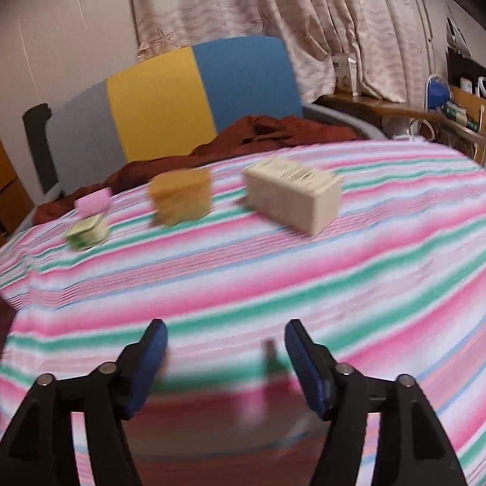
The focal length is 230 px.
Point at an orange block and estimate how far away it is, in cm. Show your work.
Pixel: (181, 200)
Opposite edges: (151, 202), (211, 191)
Apparent span = √((211 − 151)² + (202 − 191)²) = 61 px
True span ≈ 6.9 cm
Distance from the camera = focal length × true span ÷ apparent span = 230 × 6.9 ÷ 61 = 26.0 cm
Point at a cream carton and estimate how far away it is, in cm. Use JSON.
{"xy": [292, 194], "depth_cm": 20.1}
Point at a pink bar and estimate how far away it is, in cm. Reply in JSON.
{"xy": [94, 202], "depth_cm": 34.4}
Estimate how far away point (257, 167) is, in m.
0.237
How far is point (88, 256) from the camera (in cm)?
27.2
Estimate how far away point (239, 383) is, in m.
0.130
